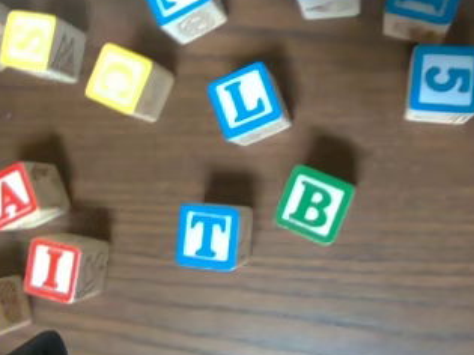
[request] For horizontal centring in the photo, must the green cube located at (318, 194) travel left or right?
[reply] left
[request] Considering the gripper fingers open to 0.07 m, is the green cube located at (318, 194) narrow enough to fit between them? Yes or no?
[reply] Yes
